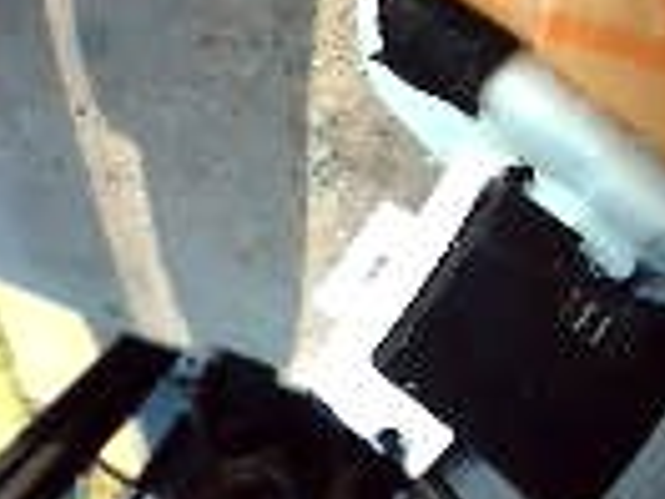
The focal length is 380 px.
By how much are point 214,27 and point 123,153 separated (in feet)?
0.242

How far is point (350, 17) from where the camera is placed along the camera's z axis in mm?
118

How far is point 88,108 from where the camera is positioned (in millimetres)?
150

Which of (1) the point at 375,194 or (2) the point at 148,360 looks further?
(2) the point at 148,360

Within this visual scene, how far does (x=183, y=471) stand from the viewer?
0.350 meters

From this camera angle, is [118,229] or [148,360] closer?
[118,229]

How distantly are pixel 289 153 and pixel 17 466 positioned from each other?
29.3cm

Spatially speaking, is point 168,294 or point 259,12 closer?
point 259,12

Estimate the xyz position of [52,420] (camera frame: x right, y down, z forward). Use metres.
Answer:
(-0.216, 0.140, 0.235)

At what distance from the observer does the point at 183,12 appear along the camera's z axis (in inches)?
4.88

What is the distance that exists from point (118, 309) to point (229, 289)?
0.089 metres

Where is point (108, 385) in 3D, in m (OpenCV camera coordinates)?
(-0.188, 0.119, 0.280)

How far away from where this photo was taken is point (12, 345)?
129.0cm

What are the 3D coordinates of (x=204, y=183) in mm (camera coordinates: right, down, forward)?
(-54, -29, 158)

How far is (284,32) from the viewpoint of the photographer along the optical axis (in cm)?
12.4

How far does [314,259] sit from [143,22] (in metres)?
0.121

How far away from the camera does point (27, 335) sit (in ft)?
3.957

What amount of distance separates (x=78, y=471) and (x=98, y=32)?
0.309 metres

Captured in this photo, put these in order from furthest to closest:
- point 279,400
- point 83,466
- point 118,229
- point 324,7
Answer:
point 279,400 → point 83,466 → point 118,229 → point 324,7

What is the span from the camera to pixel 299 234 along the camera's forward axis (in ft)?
0.529

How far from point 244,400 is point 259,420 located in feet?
0.098

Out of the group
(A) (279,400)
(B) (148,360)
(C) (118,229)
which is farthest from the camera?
(A) (279,400)

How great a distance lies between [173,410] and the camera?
0.556 m
